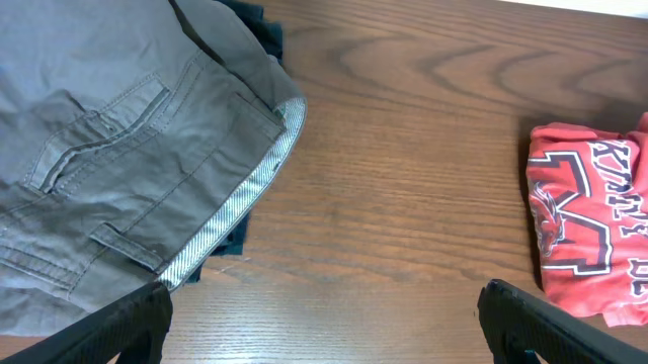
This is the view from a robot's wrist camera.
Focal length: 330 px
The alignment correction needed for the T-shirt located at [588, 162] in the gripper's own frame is 25.8 cm right and 5.1 cm down.
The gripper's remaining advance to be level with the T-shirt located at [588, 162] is 22.7 cm.
